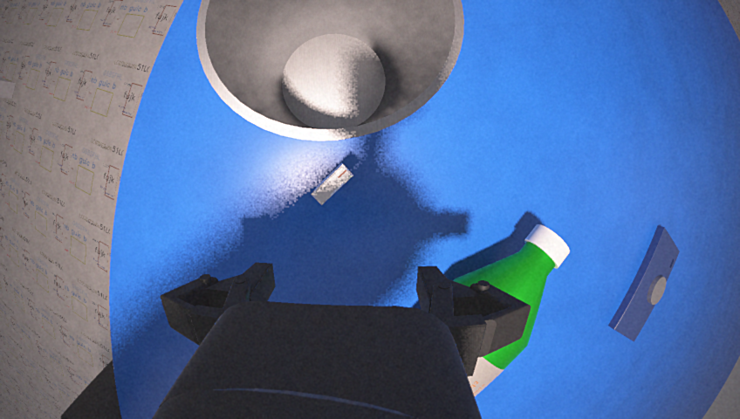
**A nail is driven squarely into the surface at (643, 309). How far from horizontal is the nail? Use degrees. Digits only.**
90

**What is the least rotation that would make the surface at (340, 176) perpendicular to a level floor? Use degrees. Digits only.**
90

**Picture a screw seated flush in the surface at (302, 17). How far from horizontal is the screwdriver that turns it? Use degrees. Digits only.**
5

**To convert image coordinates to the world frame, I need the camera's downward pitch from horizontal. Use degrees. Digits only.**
79

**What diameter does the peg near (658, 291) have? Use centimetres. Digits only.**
3.4

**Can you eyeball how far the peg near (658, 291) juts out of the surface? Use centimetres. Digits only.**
0.7

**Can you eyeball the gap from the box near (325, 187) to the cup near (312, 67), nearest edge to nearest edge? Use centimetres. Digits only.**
1.2

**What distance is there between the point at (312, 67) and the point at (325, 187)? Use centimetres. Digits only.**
8.5

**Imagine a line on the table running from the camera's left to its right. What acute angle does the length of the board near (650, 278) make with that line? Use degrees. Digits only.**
61

